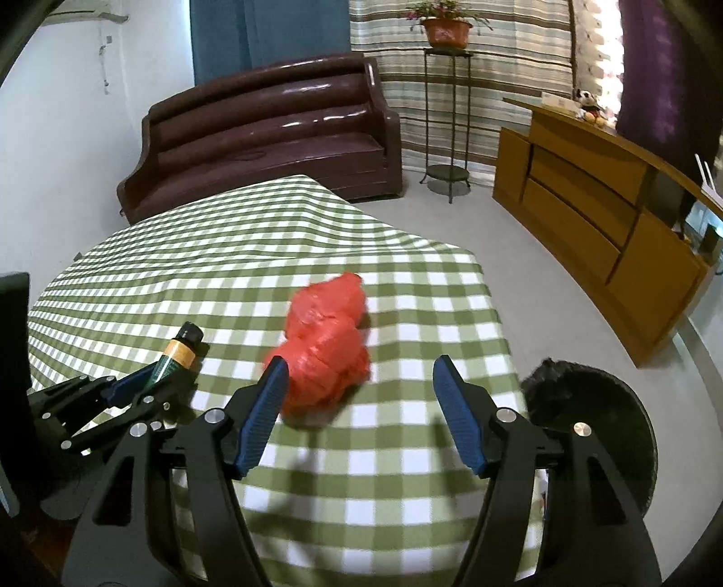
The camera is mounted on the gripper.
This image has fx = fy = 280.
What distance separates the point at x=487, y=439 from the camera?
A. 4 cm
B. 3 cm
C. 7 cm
C
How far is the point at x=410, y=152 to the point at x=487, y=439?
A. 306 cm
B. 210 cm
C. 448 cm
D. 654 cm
B
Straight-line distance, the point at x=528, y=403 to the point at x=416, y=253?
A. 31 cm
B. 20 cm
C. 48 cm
B
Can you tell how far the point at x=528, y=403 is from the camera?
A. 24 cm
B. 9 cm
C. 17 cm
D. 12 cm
A
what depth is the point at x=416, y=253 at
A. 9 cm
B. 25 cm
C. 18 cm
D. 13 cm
B
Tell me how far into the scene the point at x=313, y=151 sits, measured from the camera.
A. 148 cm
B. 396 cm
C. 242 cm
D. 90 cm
A
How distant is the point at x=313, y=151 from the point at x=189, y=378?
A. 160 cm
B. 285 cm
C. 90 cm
A
